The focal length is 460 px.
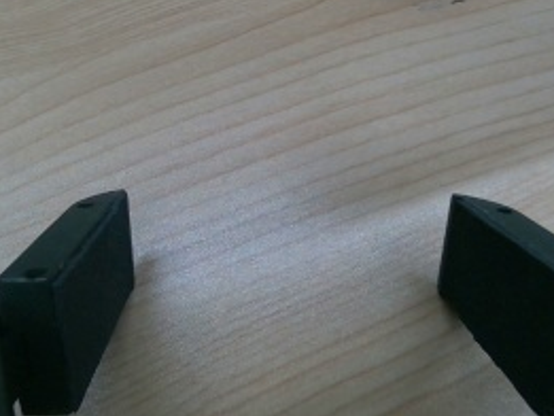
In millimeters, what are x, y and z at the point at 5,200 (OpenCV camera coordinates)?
(-68, -2, 111)

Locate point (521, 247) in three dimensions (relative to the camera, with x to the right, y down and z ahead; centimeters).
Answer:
(3.7, 0.6, 7.4)

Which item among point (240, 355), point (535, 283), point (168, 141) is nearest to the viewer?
point (535, 283)

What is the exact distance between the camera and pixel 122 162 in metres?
0.12

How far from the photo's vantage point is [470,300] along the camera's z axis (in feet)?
0.28

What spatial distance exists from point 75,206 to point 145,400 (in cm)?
4.2

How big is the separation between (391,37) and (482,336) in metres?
0.10

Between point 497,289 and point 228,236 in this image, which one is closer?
point 497,289

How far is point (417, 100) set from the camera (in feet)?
0.44

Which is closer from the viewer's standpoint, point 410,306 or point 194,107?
point 410,306

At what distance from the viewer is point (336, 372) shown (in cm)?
9.8

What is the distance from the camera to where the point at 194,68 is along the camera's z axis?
13.5 centimetres

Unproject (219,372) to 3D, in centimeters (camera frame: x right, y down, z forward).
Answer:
(-1.2, 3.4, 9.6)

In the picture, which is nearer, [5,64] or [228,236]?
[228,236]

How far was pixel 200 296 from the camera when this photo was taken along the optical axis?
10.4 cm

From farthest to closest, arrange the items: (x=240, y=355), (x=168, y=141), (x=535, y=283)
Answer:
(x=168, y=141) → (x=240, y=355) → (x=535, y=283)

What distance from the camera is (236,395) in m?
0.10

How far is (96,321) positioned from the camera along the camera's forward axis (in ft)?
0.24

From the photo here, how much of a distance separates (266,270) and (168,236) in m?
0.03

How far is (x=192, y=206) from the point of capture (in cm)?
11.4

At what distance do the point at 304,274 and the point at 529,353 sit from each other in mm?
47

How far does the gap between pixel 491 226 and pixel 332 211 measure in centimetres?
4.2

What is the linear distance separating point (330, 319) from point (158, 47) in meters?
0.10
